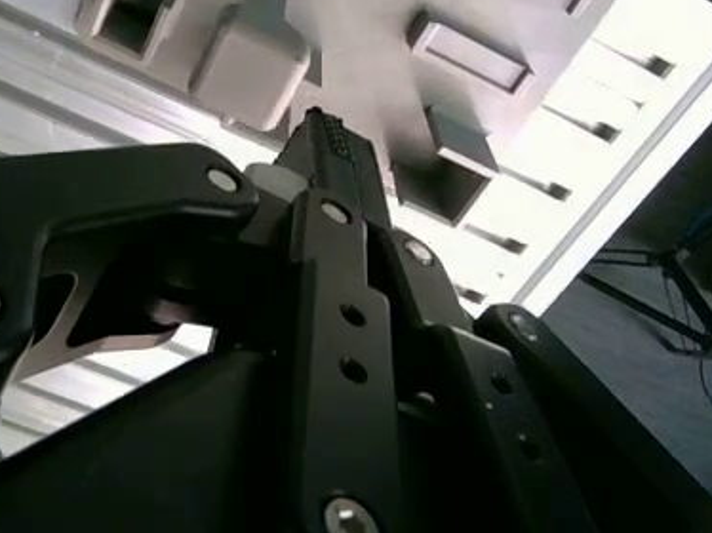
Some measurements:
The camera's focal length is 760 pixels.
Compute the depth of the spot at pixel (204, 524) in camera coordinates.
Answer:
~0.069m.
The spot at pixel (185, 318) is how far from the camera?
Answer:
~0.117m.
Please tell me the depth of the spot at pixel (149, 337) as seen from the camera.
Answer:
~0.114m.
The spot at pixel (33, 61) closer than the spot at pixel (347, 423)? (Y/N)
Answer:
N.
